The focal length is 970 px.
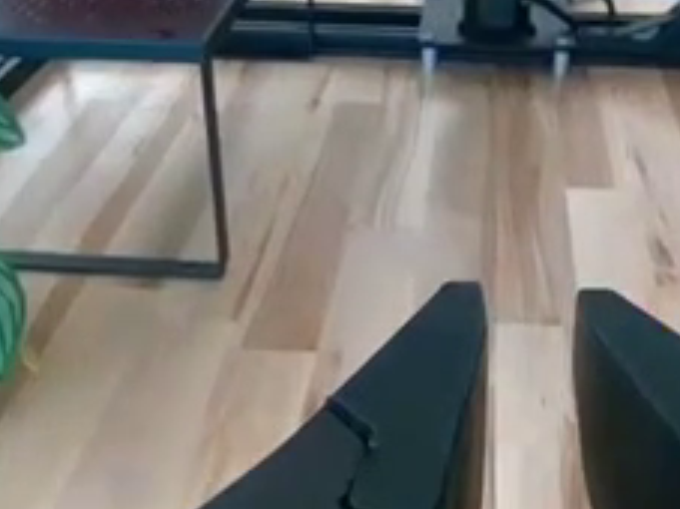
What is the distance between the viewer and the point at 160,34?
19.11 inches

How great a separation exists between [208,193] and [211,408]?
0.199 m

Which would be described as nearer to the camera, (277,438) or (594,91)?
(277,438)

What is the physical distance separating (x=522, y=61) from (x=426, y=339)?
0.732 meters

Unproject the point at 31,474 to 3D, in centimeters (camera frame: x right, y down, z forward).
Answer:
(-12.8, 9.2, 43.2)

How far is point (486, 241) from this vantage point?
1.870 ft

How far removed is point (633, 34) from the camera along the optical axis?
30.28 inches

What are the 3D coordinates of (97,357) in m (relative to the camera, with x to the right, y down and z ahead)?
(-0.117, 0.049, 0.495)

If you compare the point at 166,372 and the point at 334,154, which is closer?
the point at 166,372

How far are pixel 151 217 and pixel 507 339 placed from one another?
23.8 cm

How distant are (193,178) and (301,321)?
172mm

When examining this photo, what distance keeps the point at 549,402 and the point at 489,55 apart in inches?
15.95

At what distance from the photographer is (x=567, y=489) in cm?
40.9

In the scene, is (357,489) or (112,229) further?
(112,229)

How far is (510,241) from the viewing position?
0.569 metres

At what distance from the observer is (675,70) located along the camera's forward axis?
0.775 m

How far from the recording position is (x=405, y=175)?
63.9 centimetres

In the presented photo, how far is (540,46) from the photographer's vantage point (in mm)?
774

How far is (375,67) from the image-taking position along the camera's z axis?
786 millimetres

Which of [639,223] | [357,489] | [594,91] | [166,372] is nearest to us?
[357,489]

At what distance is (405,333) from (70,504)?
0.357 metres

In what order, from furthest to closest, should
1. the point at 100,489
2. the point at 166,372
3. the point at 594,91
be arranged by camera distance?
the point at 594,91 → the point at 166,372 → the point at 100,489

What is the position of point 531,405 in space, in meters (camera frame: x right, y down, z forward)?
(0.090, 0.070, 0.451)
